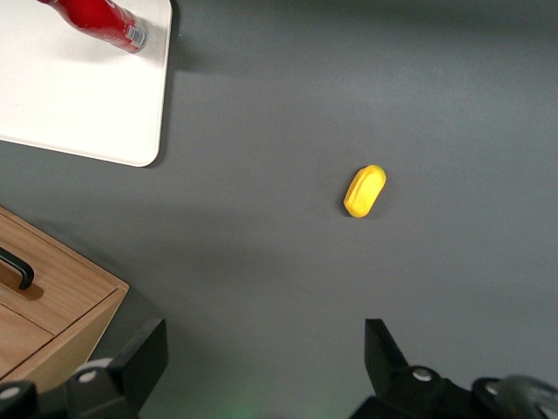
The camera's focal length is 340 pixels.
Q1. Give an estimate of the distance between pixel [13, 347] and pixel [155, 350].
(a) 7.2 inches (b) 15.0 inches (c) 3.5 inches (d) 1.7 inches
A1. (b)

Q2. How far is pixel [13, 347] from where the picture was taken?
(a) 8.1 inches (b) 15.2 inches
A2. (b)

Q3. What's the depth of pixel [482, 208] in this frame?
(a) 36.3 inches (b) 20.6 inches
A3. (b)

Q4. Estimate the real-world distance between pixel [392, 62] and pixel [311, 77].
(a) 4.6 inches (b) 2.6 inches
A4. (a)

Q5. Estimate the distance from the camera to pixel [155, 350].
(a) 5.1 inches (b) 20.7 inches (c) 10.3 inches (d) 41.7 inches
A5. (a)

Q6. Pixel [392, 62] closer than 34 inches to the lens?
(a) No (b) Yes
A6. (b)

Q7. From pixel [449, 135], how far is pixel [537, 116]?
(a) 1.1 inches (b) 10.5 inches (c) 2.4 inches (d) 5.0 inches
A7. (d)

